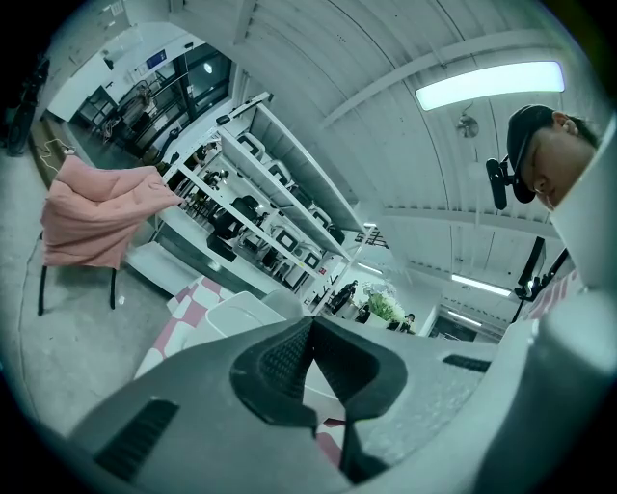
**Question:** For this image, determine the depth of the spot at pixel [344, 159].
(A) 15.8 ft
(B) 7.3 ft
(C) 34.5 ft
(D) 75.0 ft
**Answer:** B

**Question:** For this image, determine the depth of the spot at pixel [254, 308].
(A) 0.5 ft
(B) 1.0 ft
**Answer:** B

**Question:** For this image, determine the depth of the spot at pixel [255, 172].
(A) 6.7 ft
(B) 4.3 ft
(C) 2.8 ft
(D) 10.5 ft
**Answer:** B

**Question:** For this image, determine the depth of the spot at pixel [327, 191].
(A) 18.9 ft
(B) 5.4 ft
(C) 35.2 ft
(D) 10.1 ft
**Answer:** B

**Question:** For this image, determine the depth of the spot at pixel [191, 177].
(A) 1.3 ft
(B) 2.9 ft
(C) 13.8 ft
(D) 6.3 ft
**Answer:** B

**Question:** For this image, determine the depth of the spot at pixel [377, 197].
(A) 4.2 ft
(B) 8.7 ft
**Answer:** B

